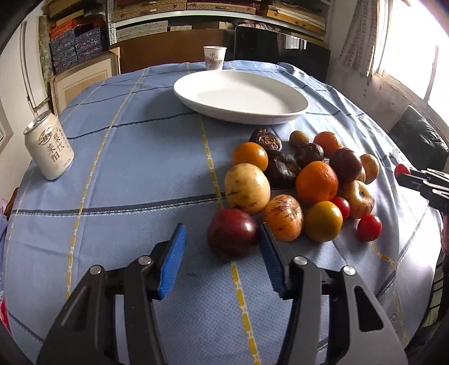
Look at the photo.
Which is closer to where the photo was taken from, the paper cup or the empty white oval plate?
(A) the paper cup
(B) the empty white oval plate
(B) the empty white oval plate
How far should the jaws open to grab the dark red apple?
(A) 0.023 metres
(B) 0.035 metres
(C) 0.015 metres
(B) 0.035 metres
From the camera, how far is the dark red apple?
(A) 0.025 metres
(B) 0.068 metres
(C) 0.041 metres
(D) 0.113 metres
(D) 0.113 metres
